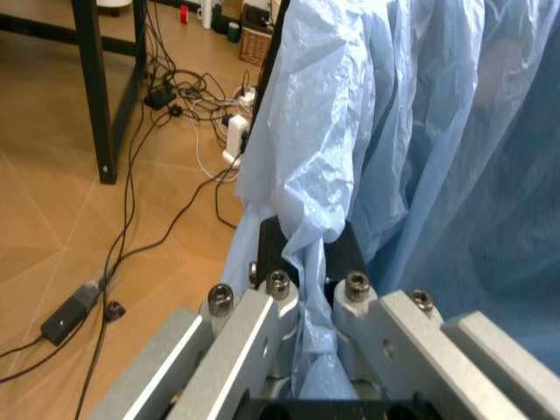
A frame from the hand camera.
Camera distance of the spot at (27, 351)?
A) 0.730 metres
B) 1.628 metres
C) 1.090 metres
A) 0.730 metres
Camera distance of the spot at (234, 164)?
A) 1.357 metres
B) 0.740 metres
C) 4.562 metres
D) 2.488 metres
A) 1.357 metres
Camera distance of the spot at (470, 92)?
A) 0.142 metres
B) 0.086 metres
A) 0.142 metres
